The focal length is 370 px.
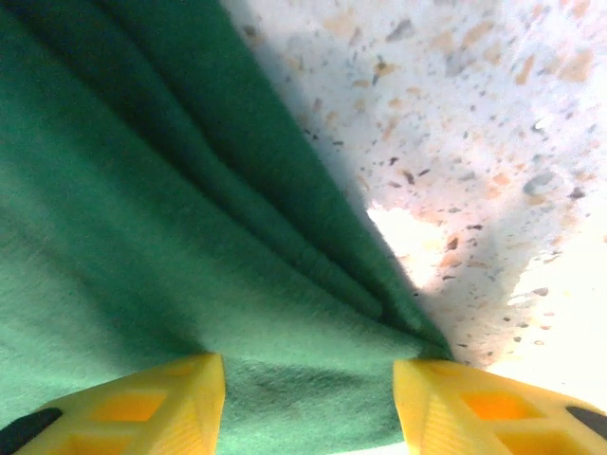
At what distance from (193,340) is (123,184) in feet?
0.139

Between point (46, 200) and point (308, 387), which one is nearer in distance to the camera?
point (46, 200)

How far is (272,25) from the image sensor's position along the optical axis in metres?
0.051

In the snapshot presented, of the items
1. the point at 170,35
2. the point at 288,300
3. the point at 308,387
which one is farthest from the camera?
the point at 308,387

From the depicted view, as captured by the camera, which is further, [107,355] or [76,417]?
[107,355]

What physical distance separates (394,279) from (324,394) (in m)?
0.044

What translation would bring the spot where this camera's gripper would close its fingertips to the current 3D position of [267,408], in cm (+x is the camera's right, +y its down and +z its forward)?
(-1.2, 1.6, 1.3)

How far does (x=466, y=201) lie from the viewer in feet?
0.206

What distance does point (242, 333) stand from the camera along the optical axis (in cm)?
8.2

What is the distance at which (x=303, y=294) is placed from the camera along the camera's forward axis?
0.074m

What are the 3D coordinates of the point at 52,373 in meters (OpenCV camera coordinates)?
(-0.068, 0.039, 0.099)

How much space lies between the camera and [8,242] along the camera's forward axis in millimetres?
75

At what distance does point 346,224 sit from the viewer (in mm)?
69

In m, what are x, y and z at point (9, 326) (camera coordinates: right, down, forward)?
(-0.071, 0.023, 0.088)

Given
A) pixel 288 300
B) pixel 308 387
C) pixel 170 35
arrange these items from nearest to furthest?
1. pixel 170 35
2. pixel 288 300
3. pixel 308 387

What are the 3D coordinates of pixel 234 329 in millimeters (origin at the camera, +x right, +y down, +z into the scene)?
(-15, 22, 81)

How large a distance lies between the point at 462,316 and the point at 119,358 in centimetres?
8.4

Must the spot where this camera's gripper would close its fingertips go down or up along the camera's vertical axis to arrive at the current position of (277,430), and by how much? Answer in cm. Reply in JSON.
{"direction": "down", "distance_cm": 2.5}

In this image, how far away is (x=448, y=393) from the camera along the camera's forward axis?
6.7 cm

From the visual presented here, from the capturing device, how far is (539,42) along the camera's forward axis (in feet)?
0.153

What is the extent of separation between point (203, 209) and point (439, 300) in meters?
0.052

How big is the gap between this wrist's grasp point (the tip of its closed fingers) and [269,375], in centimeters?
1.2

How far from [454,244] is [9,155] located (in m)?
0.079

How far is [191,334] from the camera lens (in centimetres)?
8.5

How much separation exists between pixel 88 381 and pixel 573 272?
119 millimetres

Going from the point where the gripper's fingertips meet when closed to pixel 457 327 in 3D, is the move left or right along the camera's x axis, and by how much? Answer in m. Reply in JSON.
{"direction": "right", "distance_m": 0.033}
